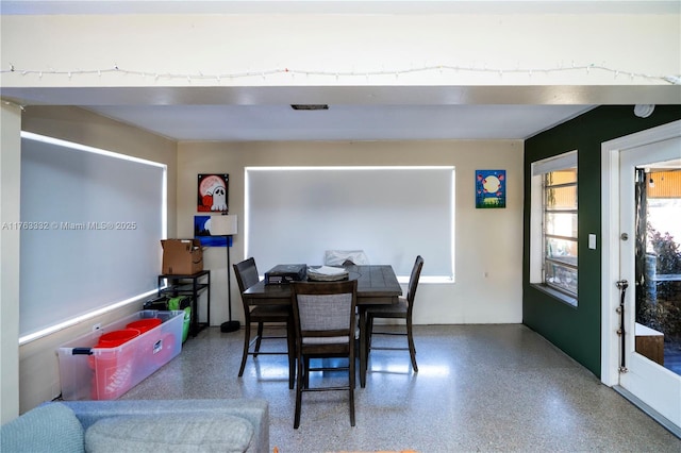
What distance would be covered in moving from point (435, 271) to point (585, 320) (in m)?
1.59

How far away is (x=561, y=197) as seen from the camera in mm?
3291

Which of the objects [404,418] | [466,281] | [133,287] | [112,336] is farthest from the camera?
[466,281]

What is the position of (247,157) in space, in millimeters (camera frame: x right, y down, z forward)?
(-1235, -911, 3881)

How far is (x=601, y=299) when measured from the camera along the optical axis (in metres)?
2.53

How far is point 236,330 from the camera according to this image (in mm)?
3756

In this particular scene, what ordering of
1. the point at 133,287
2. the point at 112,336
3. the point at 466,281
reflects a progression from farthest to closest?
the point at 466,281, the point at 133,287, the point at 112,336

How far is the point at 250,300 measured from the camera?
242 cm

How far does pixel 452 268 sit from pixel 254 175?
2.93m

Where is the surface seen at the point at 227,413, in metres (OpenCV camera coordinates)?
(-0.48, 0.80, 1.25)

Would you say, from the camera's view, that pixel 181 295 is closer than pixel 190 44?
No

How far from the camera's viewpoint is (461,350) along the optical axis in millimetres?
3131

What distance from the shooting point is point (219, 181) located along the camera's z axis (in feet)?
12.7

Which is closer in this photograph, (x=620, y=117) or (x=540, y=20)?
(x=540, y=20)

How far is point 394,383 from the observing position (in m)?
2.54

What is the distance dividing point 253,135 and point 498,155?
10.3 ft

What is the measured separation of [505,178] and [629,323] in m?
2.06

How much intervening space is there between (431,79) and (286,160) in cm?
272

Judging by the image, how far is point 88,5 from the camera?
1.37 meters

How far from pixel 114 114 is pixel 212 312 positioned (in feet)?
8.28

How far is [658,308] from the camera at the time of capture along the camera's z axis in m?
2.19

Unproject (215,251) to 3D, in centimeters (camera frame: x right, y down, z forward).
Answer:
(-167, 33, 390)
